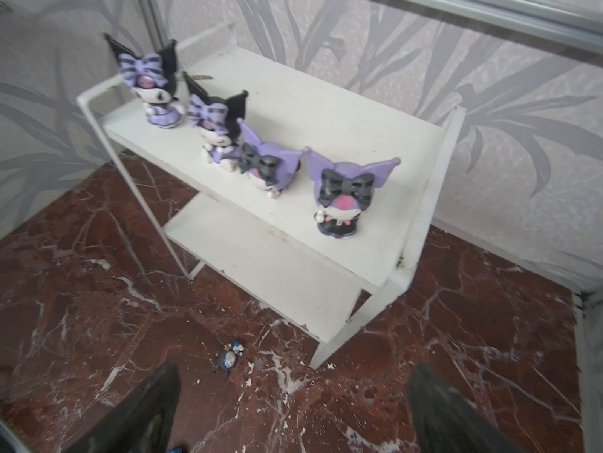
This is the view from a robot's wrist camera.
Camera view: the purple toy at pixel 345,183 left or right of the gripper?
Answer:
Right
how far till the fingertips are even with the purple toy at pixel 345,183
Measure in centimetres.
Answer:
8 cm
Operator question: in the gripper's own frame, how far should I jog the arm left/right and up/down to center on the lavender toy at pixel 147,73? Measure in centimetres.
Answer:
Left by 11 cm and up by 10 cm
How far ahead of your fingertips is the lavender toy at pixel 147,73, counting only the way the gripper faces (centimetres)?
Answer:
16 cm
